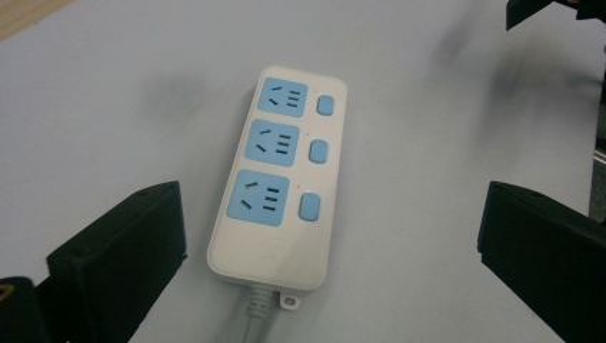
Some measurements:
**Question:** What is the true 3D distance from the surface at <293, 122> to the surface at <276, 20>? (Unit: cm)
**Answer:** 15.6

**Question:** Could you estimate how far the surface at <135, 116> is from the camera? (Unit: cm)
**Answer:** 25.3

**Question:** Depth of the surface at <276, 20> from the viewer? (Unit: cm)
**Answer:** 32.4

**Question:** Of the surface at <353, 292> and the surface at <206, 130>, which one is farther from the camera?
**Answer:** surface at <206, 130>

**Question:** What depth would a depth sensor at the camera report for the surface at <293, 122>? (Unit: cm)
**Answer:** 22.9

